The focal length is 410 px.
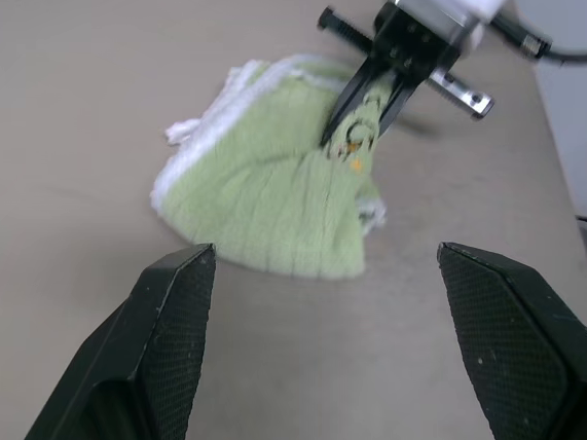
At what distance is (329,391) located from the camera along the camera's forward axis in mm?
175

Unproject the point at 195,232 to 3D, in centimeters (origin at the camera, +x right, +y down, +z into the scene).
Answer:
(-5.3, 0.7, 21.9)

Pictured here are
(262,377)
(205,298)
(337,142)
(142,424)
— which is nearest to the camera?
(142,424)

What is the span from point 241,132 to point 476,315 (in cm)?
19.6

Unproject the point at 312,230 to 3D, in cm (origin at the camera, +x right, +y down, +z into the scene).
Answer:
(1.0, 0.6, 21.7)

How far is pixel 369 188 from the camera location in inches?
9.35

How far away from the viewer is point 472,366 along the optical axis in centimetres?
8.7

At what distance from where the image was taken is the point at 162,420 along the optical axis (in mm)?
65

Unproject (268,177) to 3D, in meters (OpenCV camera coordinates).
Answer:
(-0.014, -0.025, 0.234)

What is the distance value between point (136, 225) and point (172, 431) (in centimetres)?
17.1

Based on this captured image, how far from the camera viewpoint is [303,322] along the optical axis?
0.194 metres

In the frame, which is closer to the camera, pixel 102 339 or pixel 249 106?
pixel 102 339

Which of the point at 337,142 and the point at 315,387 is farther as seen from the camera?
the point at 337,142

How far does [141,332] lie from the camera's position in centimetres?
6.3

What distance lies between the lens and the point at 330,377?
178mm

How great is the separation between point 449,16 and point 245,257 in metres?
0.159

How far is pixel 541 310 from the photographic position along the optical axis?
0.219ft

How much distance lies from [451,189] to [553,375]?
209mm

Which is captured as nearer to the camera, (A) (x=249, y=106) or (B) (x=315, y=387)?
(B) (x=315, y=387)

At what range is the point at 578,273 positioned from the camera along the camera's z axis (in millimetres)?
235

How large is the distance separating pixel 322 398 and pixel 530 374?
122 millimetres

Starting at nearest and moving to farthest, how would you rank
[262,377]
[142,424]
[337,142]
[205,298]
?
1. [142,424]
2. [205,298]
3. [262,377]
4. [337,142]

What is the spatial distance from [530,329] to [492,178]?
0.747ft
